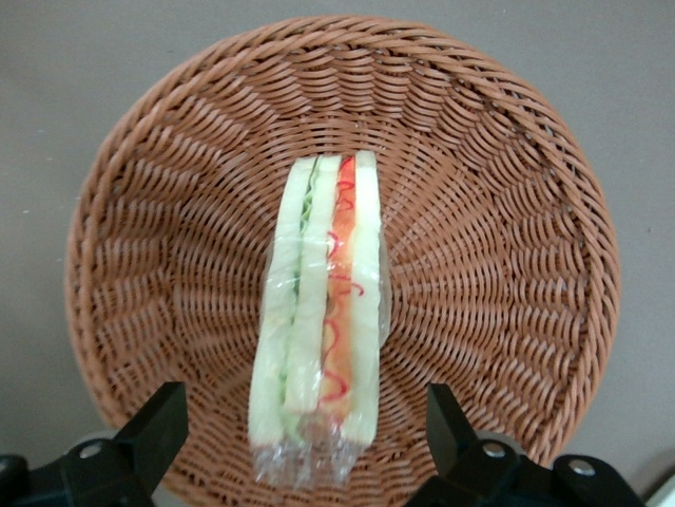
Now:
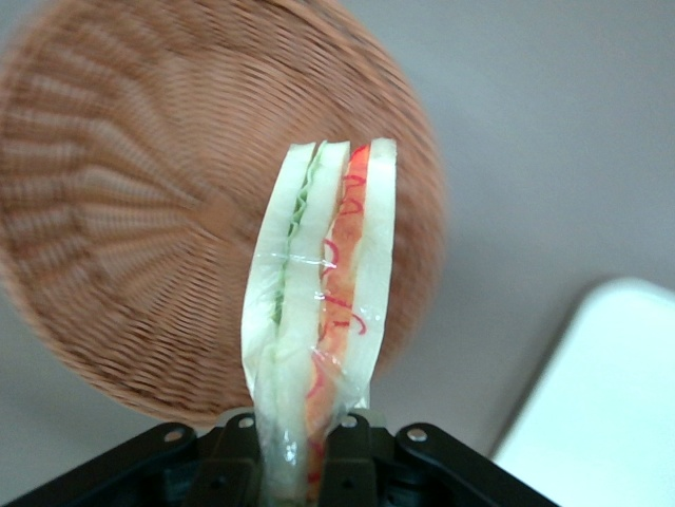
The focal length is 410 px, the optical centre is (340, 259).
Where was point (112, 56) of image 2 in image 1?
[282, 98]
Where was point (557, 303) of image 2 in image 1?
[648, 467]
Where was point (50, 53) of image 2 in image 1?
[227, 81]
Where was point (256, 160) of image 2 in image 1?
[394, 245]
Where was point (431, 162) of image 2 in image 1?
[611, 315]
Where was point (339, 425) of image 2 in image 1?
on the gripper
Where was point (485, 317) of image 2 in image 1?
hidden
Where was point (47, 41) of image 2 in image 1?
[233, 70]
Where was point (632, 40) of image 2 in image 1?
out of view
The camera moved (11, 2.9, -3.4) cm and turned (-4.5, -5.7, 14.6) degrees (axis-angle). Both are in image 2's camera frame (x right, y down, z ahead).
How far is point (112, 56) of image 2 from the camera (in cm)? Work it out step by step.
In image 1: (282, 98)
Lens distortion: small
With the camera's turn undone = (282, 98) rotated by (4.5, 5.7, -14.6) degrees = (278, 78)
Disparity in x = 278 − 112 = 166 px
Pixels from centre = 278 − 340 = -62 px
Depth = (focal length × move right − pixels from centre × move ahead) ÷ disparity = (410 × 11 − (-62) × (-3.4)) ÷ 166 = (4510 − 210.8) ÷ 166 = 4299.2 ÷ 166 = 25.9 cm
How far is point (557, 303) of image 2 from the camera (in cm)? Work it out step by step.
In image 1: (648, 467)
Lens distortion: small
With the camera's turn undone = (648, 467) rotated by (4.5, 5.7, -14.6) degrees = (749, 352)
Disparity in x = 749 − 557 = 192 px
Pixels from centre = 749 − 340 = 409 px
Depth = (focal length × move right − pixels from centre × move ahead) ÷ disparity = (410 × 11 − 409 × (-3.4)) ÷ 192 = (4510 − (-1390.6)) ÷ 192 = 5900.6 ÷ 192 = 30.7 cm
